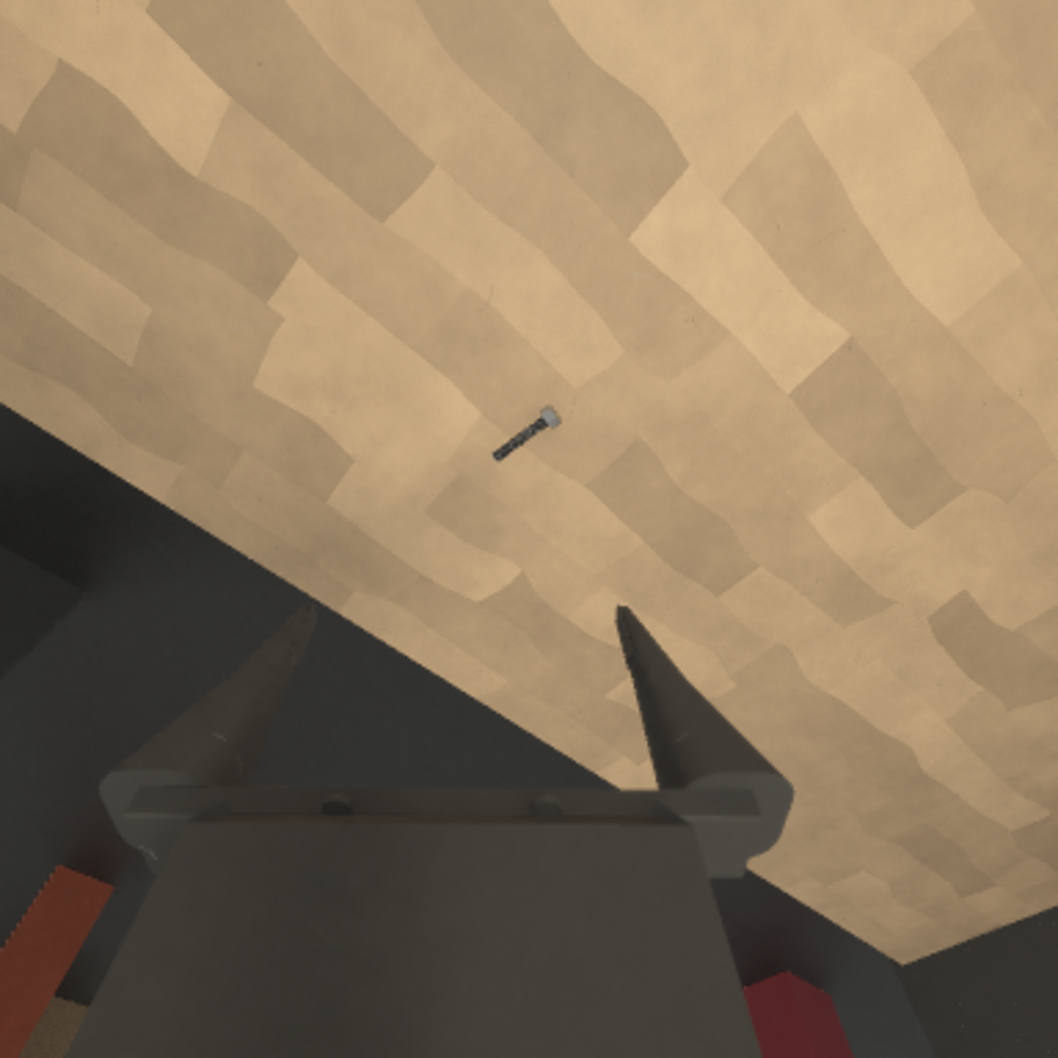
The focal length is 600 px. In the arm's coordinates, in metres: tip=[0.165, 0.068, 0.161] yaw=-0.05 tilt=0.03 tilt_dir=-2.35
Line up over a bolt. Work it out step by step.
Bolt: at (530, 431)
Going straight down, the gripper lands at: (496, 363)
Offset right in the image: about 0.022 m
Offset up in the image: about -0.040 m
Image right, in the arm's axes = (cos(yaw), sin(yaw)) = (cos(-0.05), sin(-0.05)) = (0.999, -0.050)
Image up, in the arm's axes = (-sin(yaw), cos(yaw)) = (0.050, 0.999)
Move = offset right * image right + offset up * image up = 0.022 * (0.999, -0.050) + (-0.040) * (0.050, 0.999) = (0.020, -0.041) m
Goal = tip + move = (0.165, 0.068) + (0.020, -0.041) = (0.185, 0.027) m
Distance to move = sqrt(0.020^2 + (-0.041)^2) = 0.046 m
Lined up to begin with (within 0.02 m)? 0.046 >= 0.02, so no
